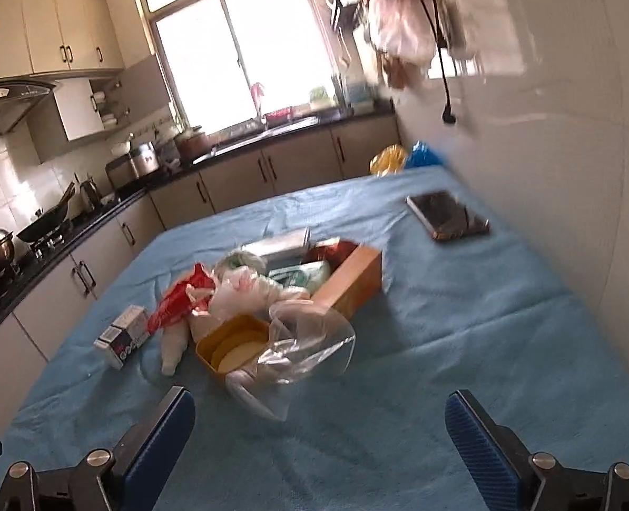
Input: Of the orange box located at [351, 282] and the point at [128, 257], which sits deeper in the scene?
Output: point at [128, 257]
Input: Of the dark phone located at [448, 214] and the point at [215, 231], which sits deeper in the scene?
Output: point at [215, 231]
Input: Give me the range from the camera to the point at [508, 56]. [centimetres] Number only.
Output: 41.6
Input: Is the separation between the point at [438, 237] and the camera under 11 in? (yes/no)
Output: no
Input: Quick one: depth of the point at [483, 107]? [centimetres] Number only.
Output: 58.3
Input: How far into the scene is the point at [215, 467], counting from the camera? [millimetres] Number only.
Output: 189
